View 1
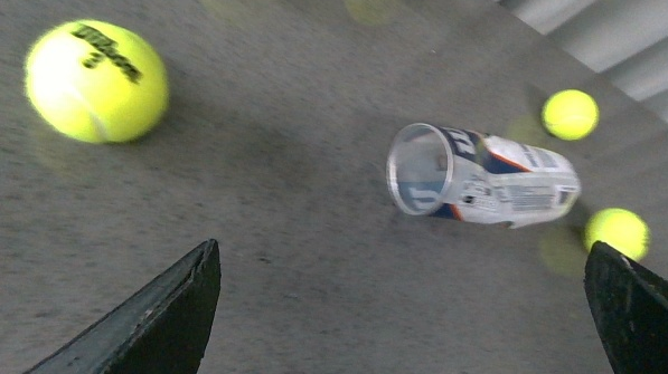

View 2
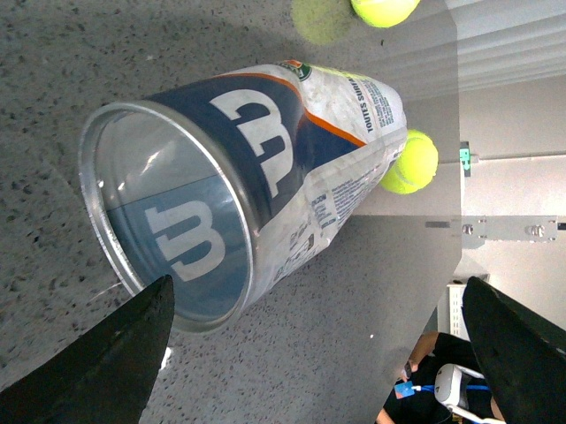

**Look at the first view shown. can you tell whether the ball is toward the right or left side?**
left

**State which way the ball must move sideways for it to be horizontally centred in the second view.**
left

